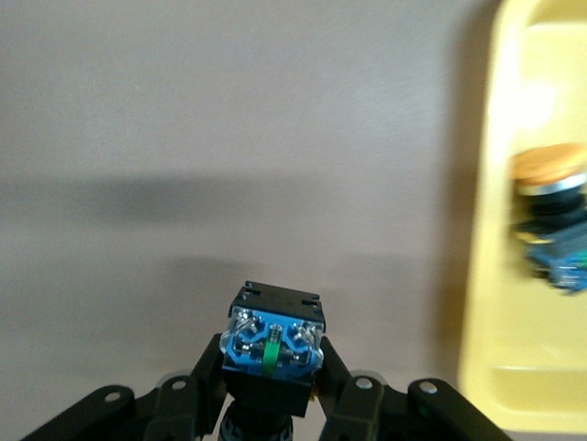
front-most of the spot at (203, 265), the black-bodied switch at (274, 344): The black-bodied switch at (274, 344)
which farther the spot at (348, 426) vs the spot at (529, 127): The spot at (529, 127)
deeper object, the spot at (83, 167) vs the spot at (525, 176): The spot at (83, 167)
